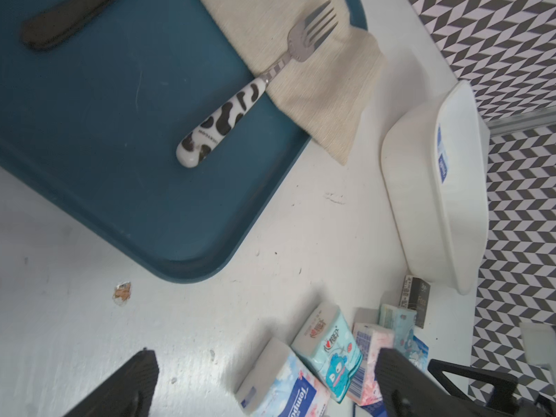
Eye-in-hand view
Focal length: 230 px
Question: Which horizontal direction does the blue tray near x=81, y=115 take toward the beige cloth near x=320, y=90 in this image, right or left?
Answer: Right

Question: Determine whether the gripper lies to the right or left of the cow-patterned fork near x=313, y=29 in image coordinates.
Answer: Left

Question: For the blue tray near x=81, y=115 to reach the cow-patterned fork near x=313, y=29, which vertical direction in the image does it need to move?
Answer: Up

Question: Along the camera's depth axis, is the cow-patterned fork near x=313, y=29 farther or closer than the blue tray near x=81, y=115?
Answer: Farther

Question: If someone dragged the beige cloth near x=320, y=90 to the blue tray near x=81, y=115, would that drag bring the object closer to the camera or farther from it?
Answer: Closer

